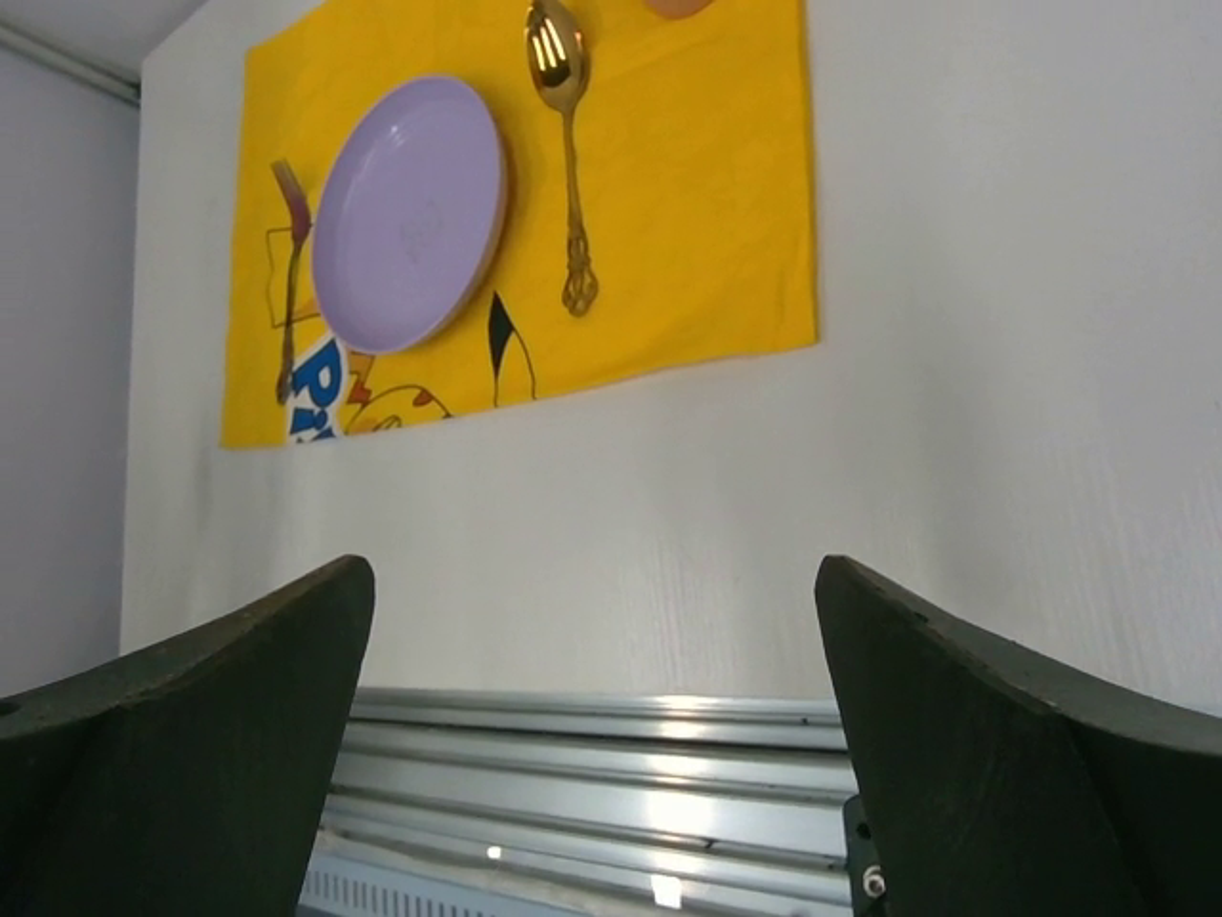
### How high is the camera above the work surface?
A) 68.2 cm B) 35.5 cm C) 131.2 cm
B

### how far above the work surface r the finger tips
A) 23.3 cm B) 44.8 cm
A

